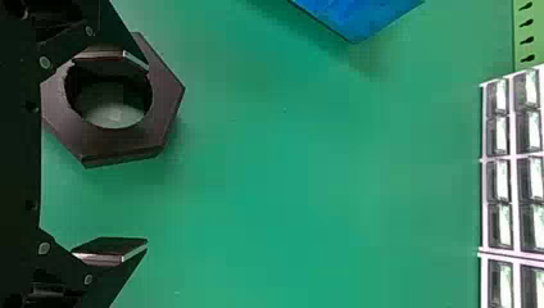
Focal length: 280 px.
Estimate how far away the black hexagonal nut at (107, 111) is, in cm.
18.2
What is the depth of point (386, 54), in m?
0.415
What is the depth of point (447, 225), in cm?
43.4
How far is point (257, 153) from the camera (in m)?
0.284
